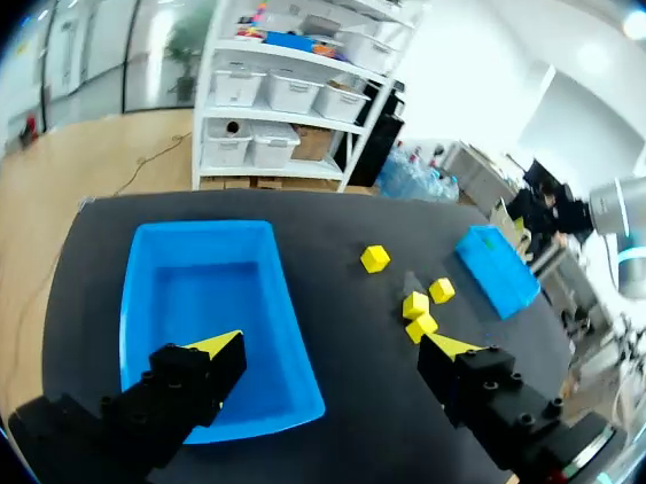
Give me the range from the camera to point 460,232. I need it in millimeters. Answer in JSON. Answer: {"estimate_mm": 612}
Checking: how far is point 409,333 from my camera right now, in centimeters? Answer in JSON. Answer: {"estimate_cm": 32.6}
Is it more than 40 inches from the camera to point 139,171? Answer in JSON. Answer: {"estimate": true}
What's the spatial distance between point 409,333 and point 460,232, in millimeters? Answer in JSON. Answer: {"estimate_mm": 424}
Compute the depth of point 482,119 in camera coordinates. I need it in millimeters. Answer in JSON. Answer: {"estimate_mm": 2112}
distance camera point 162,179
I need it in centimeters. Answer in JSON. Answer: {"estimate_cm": 138.4}
